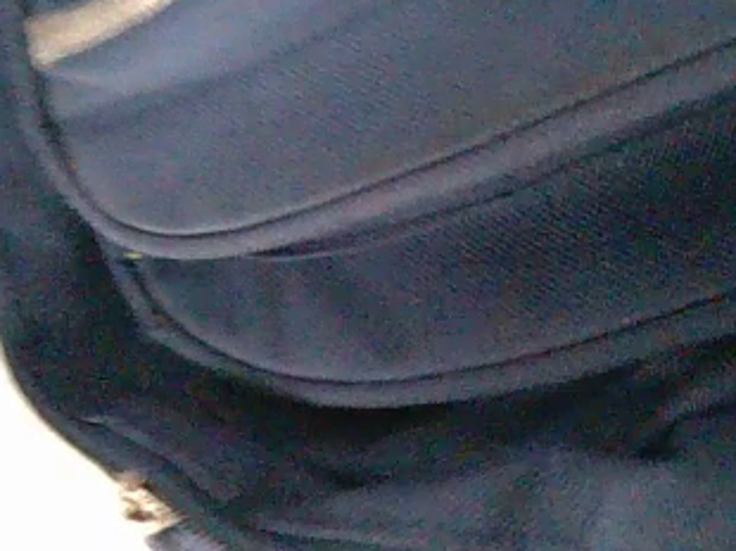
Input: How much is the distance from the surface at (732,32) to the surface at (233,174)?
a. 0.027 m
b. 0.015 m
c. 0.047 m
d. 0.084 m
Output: d
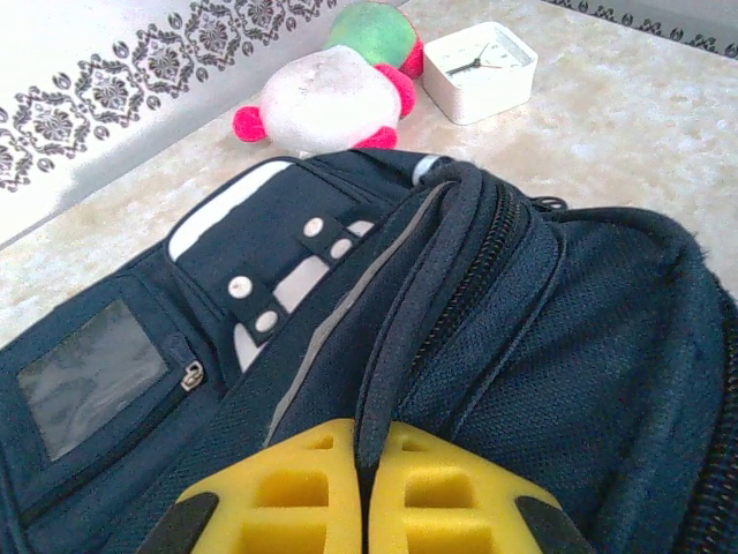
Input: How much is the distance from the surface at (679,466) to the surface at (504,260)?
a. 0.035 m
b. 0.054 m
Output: b
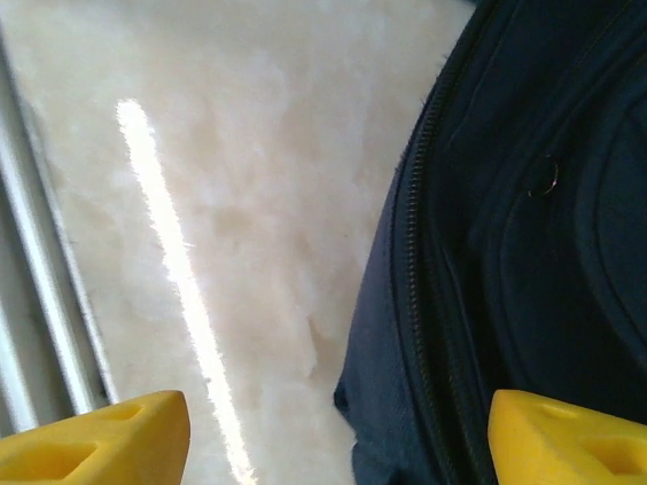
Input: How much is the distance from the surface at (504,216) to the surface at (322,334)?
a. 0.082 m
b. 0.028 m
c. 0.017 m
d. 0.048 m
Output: a
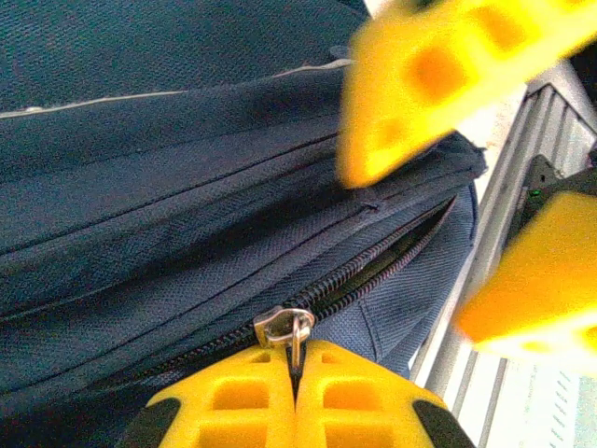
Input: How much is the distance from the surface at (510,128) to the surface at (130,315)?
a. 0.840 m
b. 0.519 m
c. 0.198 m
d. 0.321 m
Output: b
